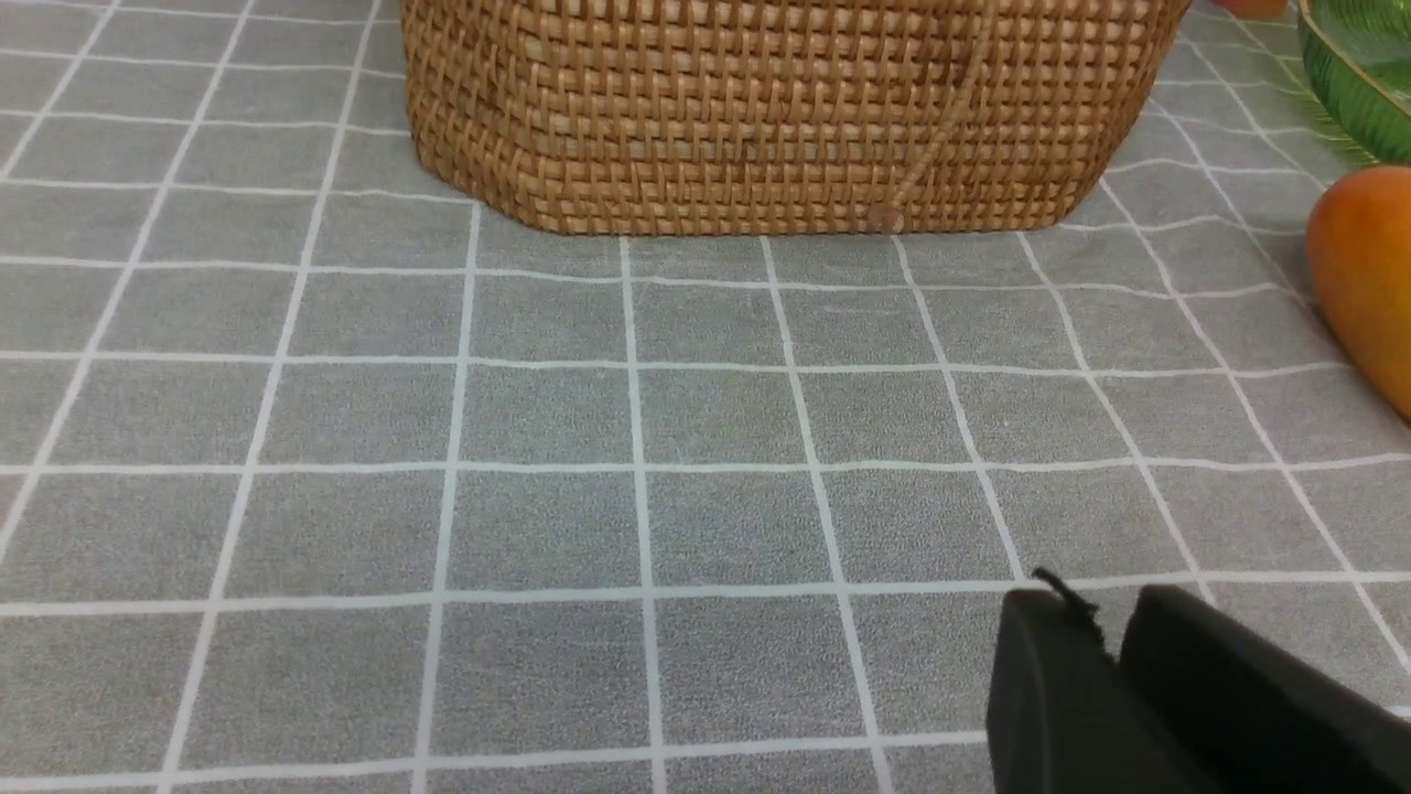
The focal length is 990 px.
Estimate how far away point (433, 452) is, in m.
0.26
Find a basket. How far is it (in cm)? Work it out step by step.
Position in the image: (773, 111)
Endpoints: (408, 118), (1135, 118)
Apparent size = 1135 - 408 = 727 px
Actual size ≈ 25.4 cm
Depth = focal length × actual size / apparent size = 990 × 25.4 / 727 = 34.6 cm
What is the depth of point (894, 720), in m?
0.22
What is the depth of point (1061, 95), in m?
0.33
